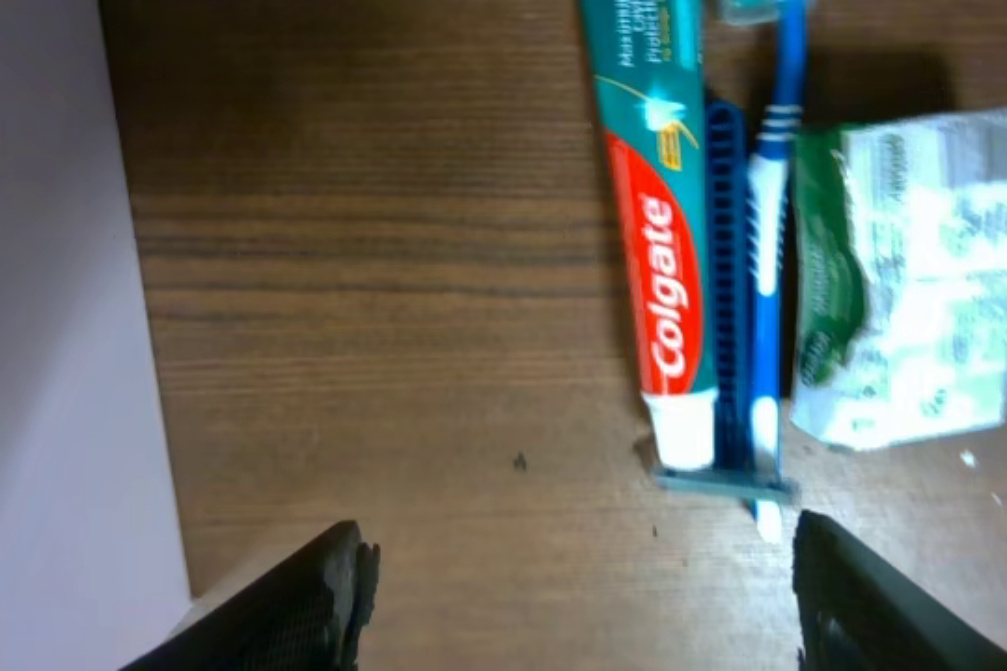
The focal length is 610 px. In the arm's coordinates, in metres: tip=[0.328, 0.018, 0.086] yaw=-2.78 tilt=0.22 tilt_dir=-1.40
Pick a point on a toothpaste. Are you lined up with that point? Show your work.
Toothpaste: at (644, 30)
Where the gripper would land: (546, 382)
Error right in the picture ≈ 0.024 m
Error up in the picture ≈ 0.098 m
Picture right, in the arm's axes = (cos(yaw), sin(yaw)) = (cos(-2.78), sin(-2.78)) = (-0.935, -0.354)
Picture up, in the arm's axes = (-sin(yaw), cos(yaw)) = (0.354, -0.935)
Move = error right × picture right + error up × picture up = 0.024 × (-0.935, -0.354) + 0.098 × (0.354, -0.935) = (0.012, -0.100) m
Target = tip + move = (0.328, 0.018) + (0.012, -0.100) = (0.340, -0.082) m
Distance to move = √(0.012² + (-0.100)²) = 0.101 m
Lined up (within 0.02 m)? 0.101 ≥ 0.02, so no
